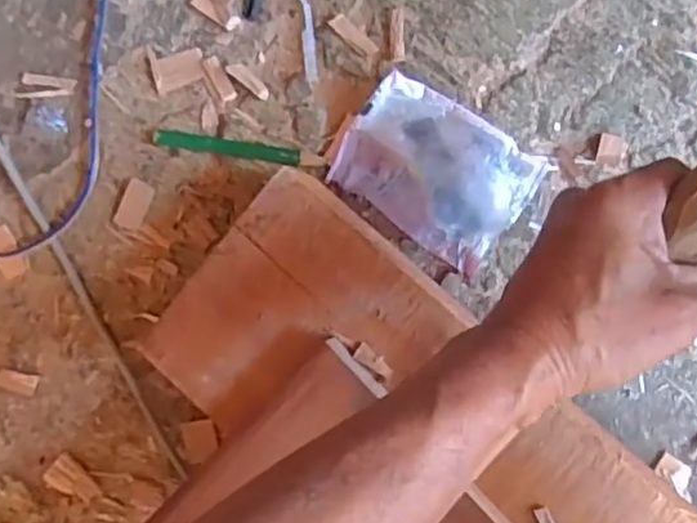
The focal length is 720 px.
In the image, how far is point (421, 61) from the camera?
504 mm

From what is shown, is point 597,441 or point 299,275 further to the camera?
point 299,275

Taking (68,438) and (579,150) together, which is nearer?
(579,150)

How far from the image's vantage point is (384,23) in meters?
0.51

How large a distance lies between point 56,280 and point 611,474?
1.387 ft

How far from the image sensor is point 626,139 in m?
0.47

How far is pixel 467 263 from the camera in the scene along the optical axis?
1.627ft

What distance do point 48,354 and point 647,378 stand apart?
0.44 metres

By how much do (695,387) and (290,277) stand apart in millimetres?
275

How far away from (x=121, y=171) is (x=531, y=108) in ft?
1.01

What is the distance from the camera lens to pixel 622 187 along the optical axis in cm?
30.3

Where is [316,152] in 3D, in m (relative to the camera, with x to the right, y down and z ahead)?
(-0.022, -0.079, 0.521)

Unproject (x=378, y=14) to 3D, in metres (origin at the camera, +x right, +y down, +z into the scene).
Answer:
(0.022, -0.177, 0.511)

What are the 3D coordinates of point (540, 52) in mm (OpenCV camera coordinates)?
(134, -146, 486)

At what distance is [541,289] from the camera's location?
303 millimetres

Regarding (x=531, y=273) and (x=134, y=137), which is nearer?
(x=531, y=273)

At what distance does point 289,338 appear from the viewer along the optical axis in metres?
0.45

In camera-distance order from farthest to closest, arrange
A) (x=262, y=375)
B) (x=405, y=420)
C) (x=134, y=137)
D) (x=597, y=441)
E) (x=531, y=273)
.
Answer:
(x=134, y=137), (x=262, y=375), (x=597, y=441), (x=531, y=273), (x=405, y=420)

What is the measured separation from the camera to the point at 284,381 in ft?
1.44

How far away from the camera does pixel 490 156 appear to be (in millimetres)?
483

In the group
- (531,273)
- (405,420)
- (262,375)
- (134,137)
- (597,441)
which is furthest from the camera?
(134,137)

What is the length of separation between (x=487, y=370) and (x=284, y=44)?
34.2cm

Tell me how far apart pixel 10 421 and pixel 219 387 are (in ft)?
0.70
